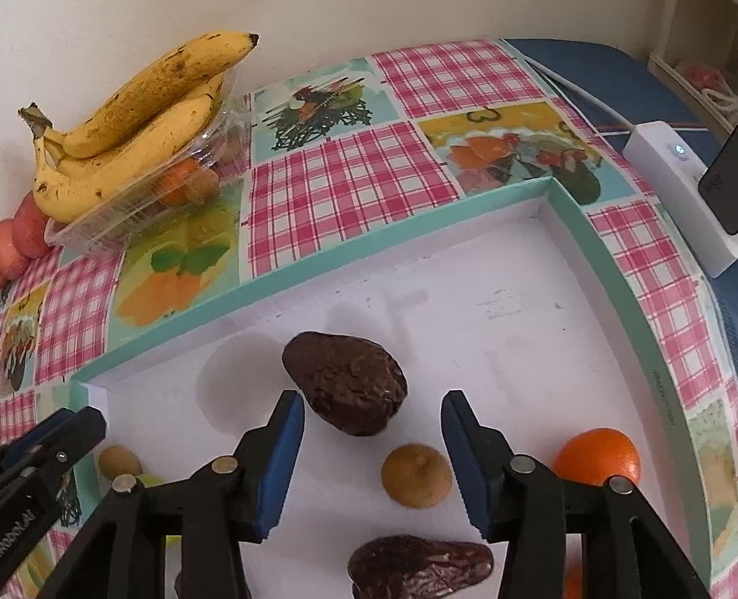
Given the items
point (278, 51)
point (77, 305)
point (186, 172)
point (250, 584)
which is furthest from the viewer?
point (278, 51)

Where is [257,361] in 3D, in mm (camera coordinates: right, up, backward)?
(-54, -30, -160)

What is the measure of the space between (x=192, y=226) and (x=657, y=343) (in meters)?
0.272

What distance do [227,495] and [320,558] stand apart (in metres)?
0.088

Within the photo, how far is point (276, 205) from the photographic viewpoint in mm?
205

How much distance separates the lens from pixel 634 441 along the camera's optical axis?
0.374ft

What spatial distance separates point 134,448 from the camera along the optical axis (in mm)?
152

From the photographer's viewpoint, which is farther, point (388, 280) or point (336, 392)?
point (388, 280)

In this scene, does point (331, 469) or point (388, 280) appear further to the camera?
point (388, 280)

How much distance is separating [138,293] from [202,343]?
0.082m

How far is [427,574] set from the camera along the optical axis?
9.2 centimetres

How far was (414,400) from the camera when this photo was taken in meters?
0.141

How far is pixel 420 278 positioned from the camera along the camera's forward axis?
16.2cm

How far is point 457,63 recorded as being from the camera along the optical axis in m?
0.250

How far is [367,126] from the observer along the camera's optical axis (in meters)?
0.231

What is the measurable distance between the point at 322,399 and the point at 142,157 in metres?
0.192

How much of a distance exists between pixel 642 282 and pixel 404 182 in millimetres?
146

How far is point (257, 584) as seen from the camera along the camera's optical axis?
0.381 feet

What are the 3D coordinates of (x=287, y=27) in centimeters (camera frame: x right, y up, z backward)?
(-7.5, 25.2, -24.1)

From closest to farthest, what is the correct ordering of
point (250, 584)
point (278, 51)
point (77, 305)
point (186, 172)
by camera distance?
point (250, 584) → point (186, 172) → point (77, 305) → point (278, 51)

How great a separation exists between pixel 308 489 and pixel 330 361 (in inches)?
2.39

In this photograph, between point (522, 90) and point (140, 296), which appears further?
point (522, 90)

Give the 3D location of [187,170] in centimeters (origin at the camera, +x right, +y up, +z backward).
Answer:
(-11.2, 8.1, -18.4)
